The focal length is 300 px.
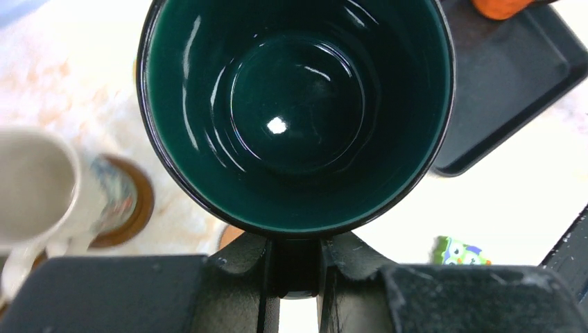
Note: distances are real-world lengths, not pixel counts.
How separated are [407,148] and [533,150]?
0.47m

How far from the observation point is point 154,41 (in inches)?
3.31

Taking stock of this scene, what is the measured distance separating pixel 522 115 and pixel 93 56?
610 mm

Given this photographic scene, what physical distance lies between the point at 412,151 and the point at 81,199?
23.8cm

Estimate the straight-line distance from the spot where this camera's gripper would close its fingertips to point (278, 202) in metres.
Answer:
0.04

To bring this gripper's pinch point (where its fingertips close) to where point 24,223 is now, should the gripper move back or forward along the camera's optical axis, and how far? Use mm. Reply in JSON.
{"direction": "forward", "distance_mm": 103}

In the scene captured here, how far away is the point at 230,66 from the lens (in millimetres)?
125

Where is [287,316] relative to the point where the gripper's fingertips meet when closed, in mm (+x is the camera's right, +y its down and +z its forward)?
(-14, 160, 209)

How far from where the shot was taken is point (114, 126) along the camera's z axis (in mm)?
372

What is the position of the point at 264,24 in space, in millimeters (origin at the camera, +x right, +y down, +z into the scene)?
(-14, -58, 121)

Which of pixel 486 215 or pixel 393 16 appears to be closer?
pixel 393 16

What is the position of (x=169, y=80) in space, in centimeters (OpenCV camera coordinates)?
(-4.1, -2.7, 9.5)

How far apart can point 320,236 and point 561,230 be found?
1.671 ft

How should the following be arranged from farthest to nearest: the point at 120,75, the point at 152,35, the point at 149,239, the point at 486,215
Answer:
the point at 486,215 > the point at 120,75 > the point at 149,239 > the point at 152,35

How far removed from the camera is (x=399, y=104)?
0.359 feet

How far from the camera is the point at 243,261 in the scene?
0.244ft

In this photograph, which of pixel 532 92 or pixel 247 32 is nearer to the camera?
pixel 247 32

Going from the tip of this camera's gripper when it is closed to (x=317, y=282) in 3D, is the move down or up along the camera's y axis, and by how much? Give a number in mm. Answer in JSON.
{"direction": "down", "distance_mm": 22}

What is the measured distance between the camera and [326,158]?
0.457 ft

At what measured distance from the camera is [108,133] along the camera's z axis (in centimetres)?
36.9

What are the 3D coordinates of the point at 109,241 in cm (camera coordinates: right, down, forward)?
(-21.6, 8.6, 33.8)

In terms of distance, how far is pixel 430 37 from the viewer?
3.39 inches

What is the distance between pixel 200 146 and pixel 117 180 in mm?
233

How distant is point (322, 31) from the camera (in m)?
0.13

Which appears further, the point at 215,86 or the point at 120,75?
the point at 120,75

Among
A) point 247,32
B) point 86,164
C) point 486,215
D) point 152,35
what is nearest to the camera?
point 152,35

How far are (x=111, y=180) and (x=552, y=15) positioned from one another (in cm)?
66.5
